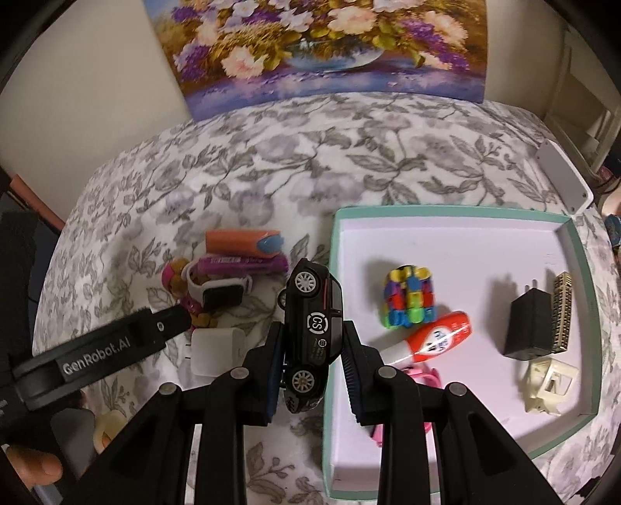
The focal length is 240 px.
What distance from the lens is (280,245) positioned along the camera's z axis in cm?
21.8

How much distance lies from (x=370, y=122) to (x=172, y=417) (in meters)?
0.361

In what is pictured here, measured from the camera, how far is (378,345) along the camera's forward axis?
172 millimetres

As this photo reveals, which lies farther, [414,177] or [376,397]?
[414,177]

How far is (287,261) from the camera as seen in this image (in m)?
0.208

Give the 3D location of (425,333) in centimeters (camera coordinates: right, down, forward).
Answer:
(8.1, 4.6, 14.8)

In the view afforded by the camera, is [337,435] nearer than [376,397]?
No

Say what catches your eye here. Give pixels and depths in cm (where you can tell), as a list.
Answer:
- flower painting (318, 51)
- black toy car (313, 311): 10.6 cm
- white box (565, 179)
- gold tower model (563, 311)
- cream socket (547, 385)
- black charger (530, 326)

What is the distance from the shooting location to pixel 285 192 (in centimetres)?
25.2

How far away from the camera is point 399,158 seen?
245 millimetres

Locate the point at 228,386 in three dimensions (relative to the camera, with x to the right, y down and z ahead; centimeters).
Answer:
(-2.7, 4.0, 7.0)

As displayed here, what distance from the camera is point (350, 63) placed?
0.931 ft

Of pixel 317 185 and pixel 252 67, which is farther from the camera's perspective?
pixel 252 67

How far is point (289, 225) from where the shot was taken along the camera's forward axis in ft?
0.770

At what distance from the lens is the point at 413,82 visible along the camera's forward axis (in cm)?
28.8

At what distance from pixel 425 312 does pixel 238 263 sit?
0.151m

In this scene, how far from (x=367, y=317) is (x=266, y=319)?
0.085 m

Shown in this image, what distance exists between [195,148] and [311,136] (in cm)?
21.7
